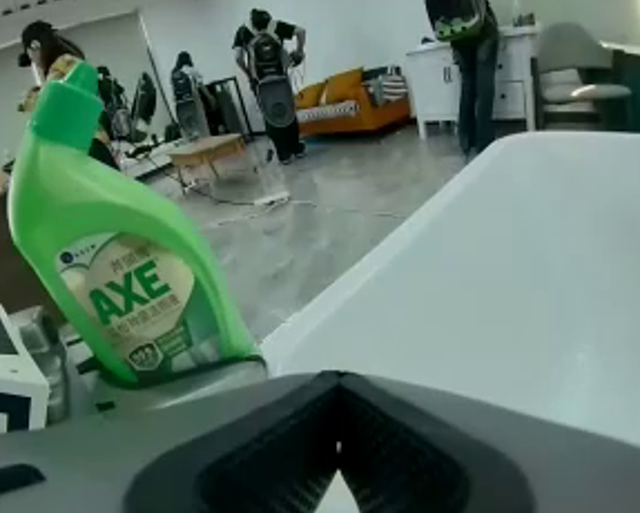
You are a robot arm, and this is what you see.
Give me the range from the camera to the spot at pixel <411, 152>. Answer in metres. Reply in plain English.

It's about 2.37 m away.

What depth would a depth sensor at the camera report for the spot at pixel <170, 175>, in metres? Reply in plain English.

Close to 4.18 m.

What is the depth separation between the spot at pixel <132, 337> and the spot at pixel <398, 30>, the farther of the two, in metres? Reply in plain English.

2.52 m farther.

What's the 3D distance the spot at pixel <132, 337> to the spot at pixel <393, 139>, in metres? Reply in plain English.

I'd say 2.92 m.

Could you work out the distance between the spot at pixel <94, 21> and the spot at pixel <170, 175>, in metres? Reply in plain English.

Somewhere around 2.49 m.

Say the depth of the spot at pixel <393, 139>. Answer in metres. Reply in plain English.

The depth is 2.78 m.

